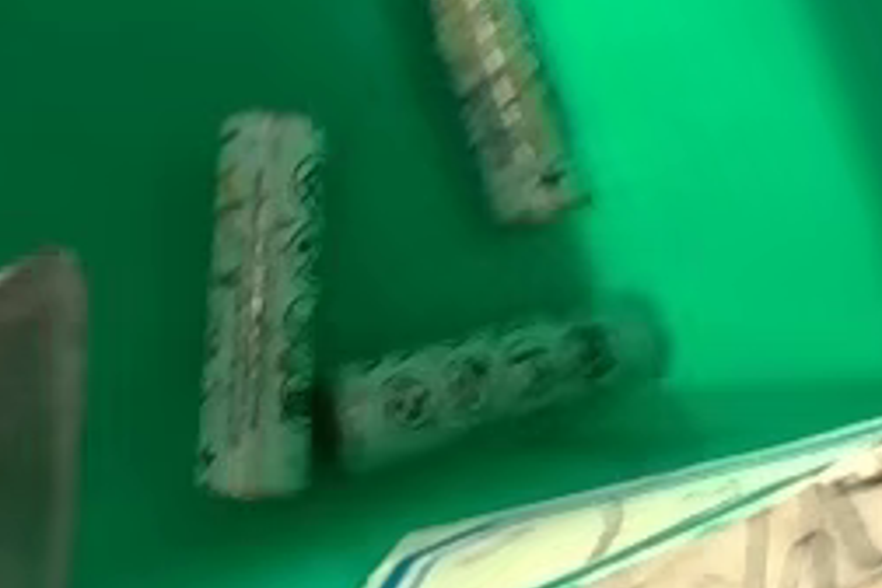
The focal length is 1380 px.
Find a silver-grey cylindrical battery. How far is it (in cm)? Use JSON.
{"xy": [404, 407], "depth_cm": 18.3}
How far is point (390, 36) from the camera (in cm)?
20.9
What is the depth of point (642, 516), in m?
0.13
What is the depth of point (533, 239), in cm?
20.9
